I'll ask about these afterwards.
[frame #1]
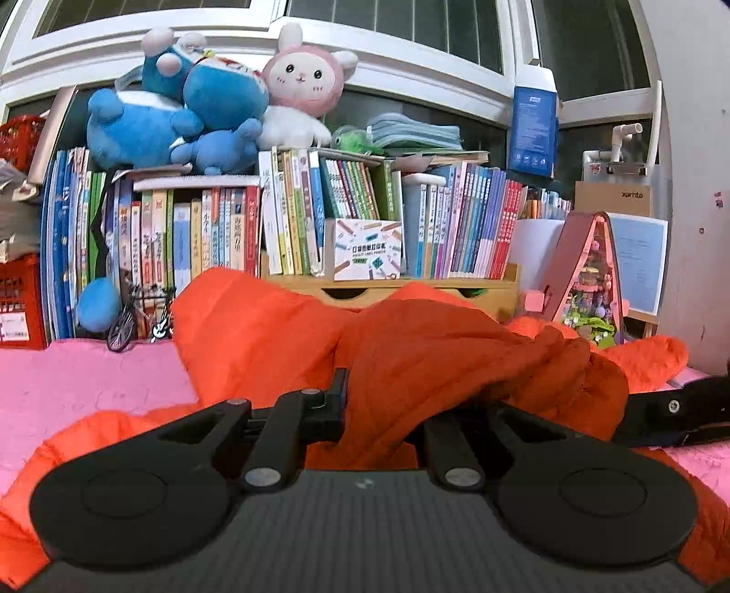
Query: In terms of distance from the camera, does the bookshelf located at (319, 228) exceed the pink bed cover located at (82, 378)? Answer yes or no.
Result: yes
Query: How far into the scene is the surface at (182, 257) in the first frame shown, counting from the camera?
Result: 47.4 cm, roughly.
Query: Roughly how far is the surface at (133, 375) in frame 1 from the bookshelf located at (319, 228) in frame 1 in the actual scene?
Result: About 37.2 cm.
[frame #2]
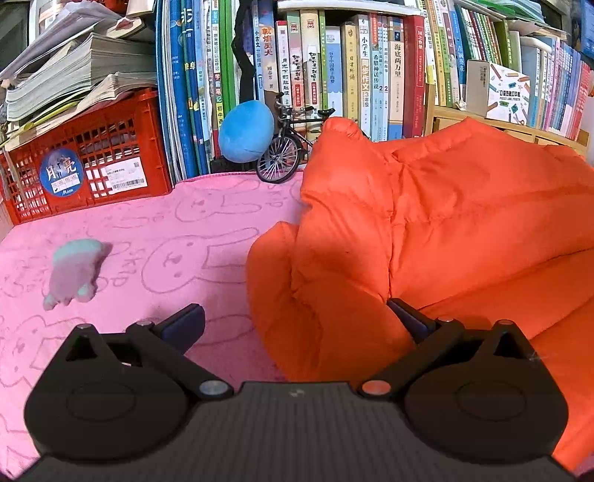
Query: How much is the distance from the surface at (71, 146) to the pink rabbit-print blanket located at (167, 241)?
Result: Just about 24.0 cm.
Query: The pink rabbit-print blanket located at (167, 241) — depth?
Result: Depth: 24.0 cm.
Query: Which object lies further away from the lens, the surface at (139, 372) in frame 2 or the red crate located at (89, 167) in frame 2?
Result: The red crate located at (89, 167) in frame 2 is the farther one.
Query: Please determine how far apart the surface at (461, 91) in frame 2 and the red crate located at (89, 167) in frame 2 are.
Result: ~60.0 cm
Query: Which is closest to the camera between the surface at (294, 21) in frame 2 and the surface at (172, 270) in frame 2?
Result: The surface at (172, 270) in frame 2 is nearer.
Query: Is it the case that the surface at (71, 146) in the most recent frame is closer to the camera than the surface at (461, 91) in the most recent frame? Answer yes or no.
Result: yes
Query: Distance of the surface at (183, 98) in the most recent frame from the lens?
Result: That's 29.1 cm.
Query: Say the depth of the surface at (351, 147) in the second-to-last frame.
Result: It's 59.6 cm away.
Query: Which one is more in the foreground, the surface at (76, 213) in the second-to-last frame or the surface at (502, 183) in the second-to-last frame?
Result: The surface at (76, 213) in the second-to-last frame is nearer.
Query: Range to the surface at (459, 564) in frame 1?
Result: Close to 3.7 cm.
